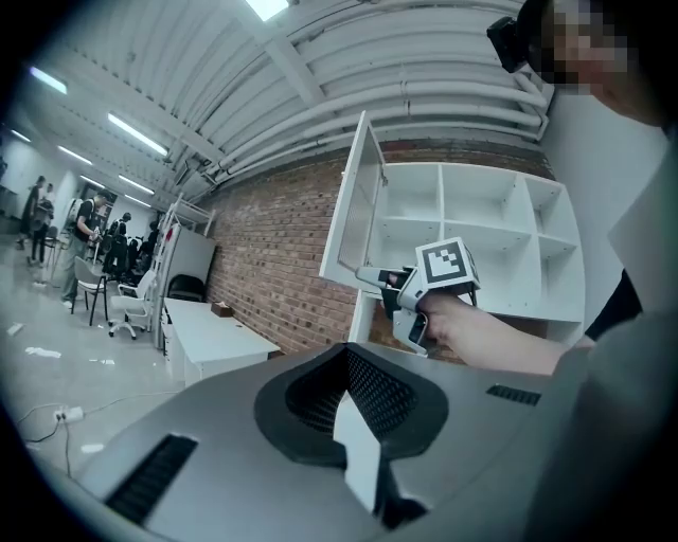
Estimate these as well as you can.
In this photo, of the point at column 213, row 286 and the point at column 213, row 236, the one closer to the camera is the point at column 213, row 286.
In this photo, of the point at column 228, row 232 and the point at column 476, row 174, the one closer to the camera is the point at column 476, row 174.
In this photo, of the point at column 304, row 220 and the point at column 372, row 224, the one closer to the camera is the point at column 372, row 224.
The camera depth at the point at column 238, row 137 is 1.54 m.
In the real scene, the point at column 213, row 236 and the point at column 372, row 224 are separated by 2.39 m, point to point.
